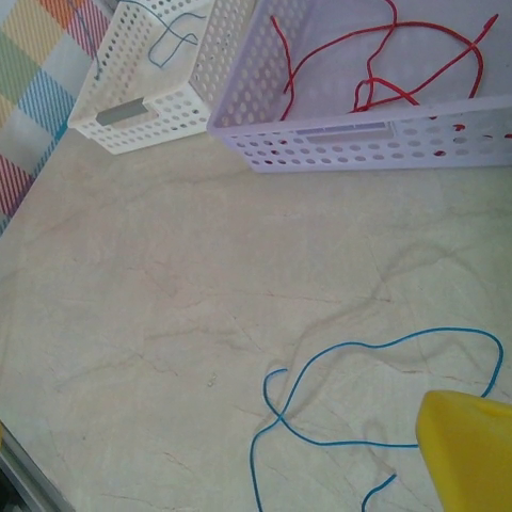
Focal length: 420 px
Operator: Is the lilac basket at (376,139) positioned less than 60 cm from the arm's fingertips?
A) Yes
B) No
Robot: A) Yes
